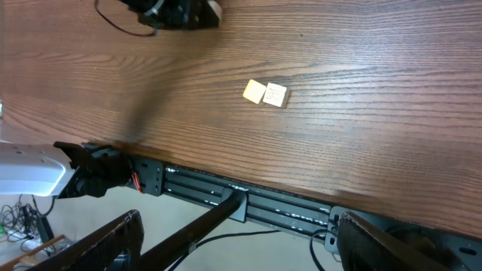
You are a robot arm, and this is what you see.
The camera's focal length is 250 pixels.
> Width of the pale block at pixel x=276, y=94 please.
1.3 inches
> the yellow block at pixel x=254, y=89 how wide
1.2 inches
> what is distance of the pale block at pixel x=276, y=94 to the camera
14.5 inches
